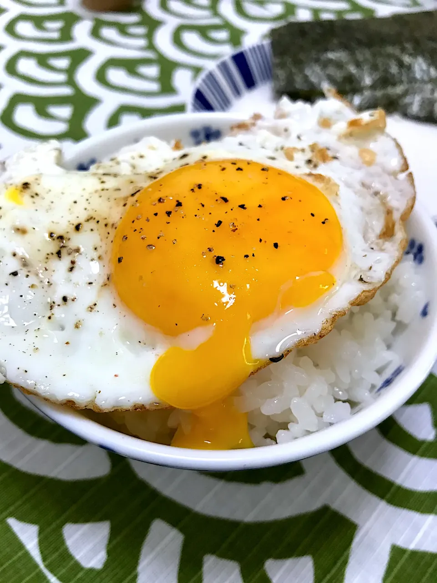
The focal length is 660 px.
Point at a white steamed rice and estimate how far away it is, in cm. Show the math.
Location: (311, 374)
Endpoints: (145, 439), (423, 301)
Apparent size = sqrt((423 - 145)^2 + (439 - 301)^2) = 310 px
Actual size ≈ 6.1 cm
Distance from the camera = focal length * actual size / apparent size = 660 * 6.1 / 310 = 13.0 cm
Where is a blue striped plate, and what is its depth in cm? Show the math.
Location: (232, 79)
Endpoints: (188, 109), (271, 52)
Apparent size = sqrt((271 - 188)^2 + (109 - 52)^2) = 101 px
Actual size ≈ 3.2 cm
Distance from the camera = focal length * actual size / apparent size = 660 * 3.2 / 101 = 20.9 cm
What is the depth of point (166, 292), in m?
0.12
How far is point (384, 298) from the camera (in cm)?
14.1
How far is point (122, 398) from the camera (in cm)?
11.6
